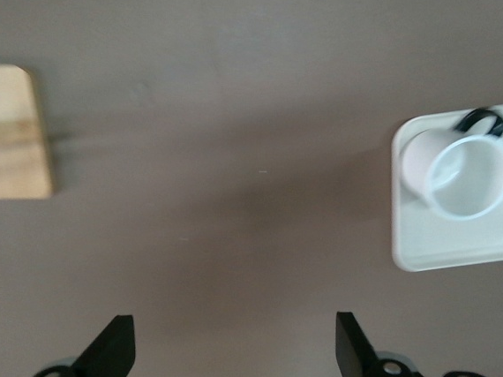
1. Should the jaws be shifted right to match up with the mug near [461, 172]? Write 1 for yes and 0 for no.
1
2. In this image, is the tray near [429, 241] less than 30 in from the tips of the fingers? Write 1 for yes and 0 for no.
1
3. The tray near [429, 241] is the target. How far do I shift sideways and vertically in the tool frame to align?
right 9.9 in; down 1.4 in
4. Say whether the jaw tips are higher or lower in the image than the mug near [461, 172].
lower
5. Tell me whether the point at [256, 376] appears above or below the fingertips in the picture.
below
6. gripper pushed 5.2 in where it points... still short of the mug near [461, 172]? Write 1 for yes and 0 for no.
1
